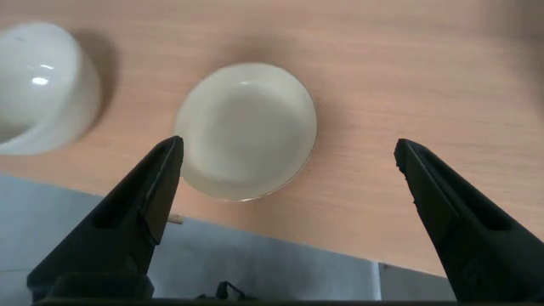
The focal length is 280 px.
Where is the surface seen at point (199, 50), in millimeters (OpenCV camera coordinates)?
(-86, -125, 340)

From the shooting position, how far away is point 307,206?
259 mm

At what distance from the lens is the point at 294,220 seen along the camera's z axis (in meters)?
0.26

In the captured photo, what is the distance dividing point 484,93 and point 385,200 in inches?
5.39

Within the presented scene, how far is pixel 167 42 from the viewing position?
354 mm

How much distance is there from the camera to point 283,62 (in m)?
0.31

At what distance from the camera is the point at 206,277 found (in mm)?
1006

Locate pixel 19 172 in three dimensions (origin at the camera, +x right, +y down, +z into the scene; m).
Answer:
(-0.310, 0.026, 0.342)

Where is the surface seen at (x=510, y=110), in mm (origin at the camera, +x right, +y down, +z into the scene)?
(216, -37, 247)

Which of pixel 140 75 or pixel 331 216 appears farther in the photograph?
pixel 140 75

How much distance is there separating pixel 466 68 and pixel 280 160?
0.20 metres

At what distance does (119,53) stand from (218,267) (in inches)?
33.30

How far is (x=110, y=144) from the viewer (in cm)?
32.5

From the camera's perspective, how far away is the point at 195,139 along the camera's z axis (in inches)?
11.42

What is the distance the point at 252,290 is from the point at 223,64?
862mm

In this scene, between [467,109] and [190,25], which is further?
[190,25]

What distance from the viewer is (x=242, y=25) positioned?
1.103ft

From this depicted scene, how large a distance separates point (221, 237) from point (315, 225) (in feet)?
2.80

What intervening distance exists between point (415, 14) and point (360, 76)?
9.0cm

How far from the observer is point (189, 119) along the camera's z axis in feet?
0.95
